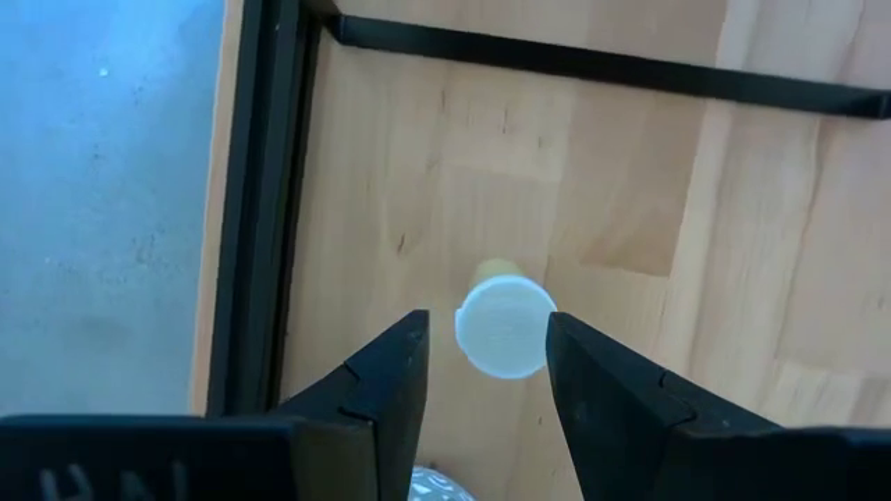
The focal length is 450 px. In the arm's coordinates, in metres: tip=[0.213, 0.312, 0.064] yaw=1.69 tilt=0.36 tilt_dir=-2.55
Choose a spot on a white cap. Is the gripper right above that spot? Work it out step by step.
White cap: at (501, 327)
Going straight down, the gripper lands at: (495, 324)
Gap right in the image ≈ 0.002 m
Gap up in the image ≈ -0.001 m
Image right, in the arm's axes = (cos(yaw), sin(yaw)) = (cos(1.69), sin(1.69)) = (-0.119, 0.993)
Image up, in the arm's axes = (-sin(yaw), cos(yaw)) = (-0.993, -0.119)
Move = gap right × image right + gap up × image up = 0.002 × (-0.119, 0.993) + (-0.001) × (-0.993, -0.119) = (0.001, 0.002) m
New position = tip + move = (0.213, 0.312) + (0.001, 0.002) = (0.214, 0.314) m
Length of the move = √(0.001² + 0.002²) = 0.002 m
Lined up (within 0.02 m)? 0.002 < 0.02, so yes
